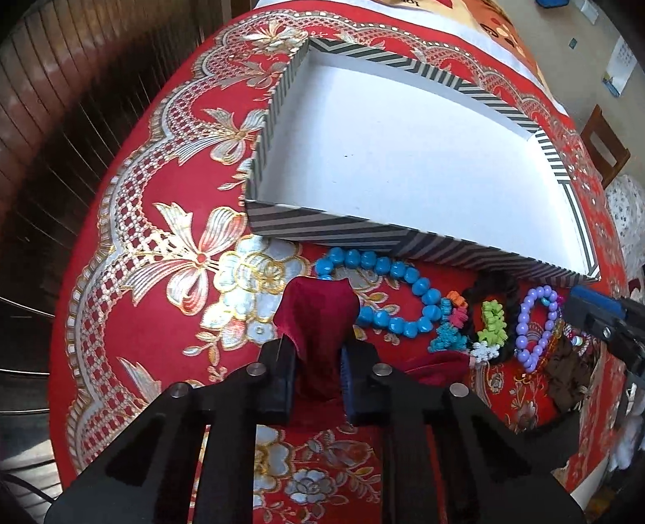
| closer: the surface at column 287, row 51 or the surface at column 288, row 455 | the surface at column 288, row 455 |
| range the surface at column 433, row 214 to the surface at column 222, row 92 | 0.22 m |
| the surface at column 213, row 389 to the surface at column 481, row 282 dist | 0.16 m |
| direct distance the surface at column 288, row 455–the surface at column 287, row 51 | 0.39 m |
| measured depth of the surface at column 206, row 58 | 0.21 m |
